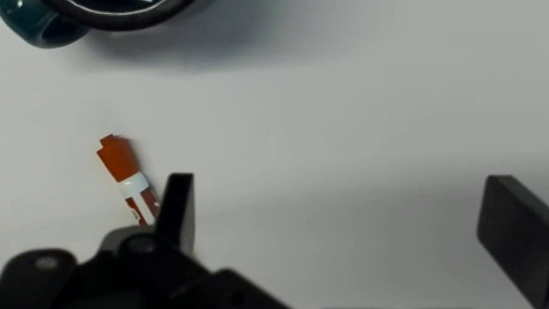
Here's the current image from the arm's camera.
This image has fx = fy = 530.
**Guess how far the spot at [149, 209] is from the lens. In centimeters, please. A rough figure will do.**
34cm

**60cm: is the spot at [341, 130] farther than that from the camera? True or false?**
False

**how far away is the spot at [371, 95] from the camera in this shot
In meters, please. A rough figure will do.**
0.32m

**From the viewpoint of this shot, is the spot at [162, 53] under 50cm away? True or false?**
True

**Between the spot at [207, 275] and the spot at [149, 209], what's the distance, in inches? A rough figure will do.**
10in

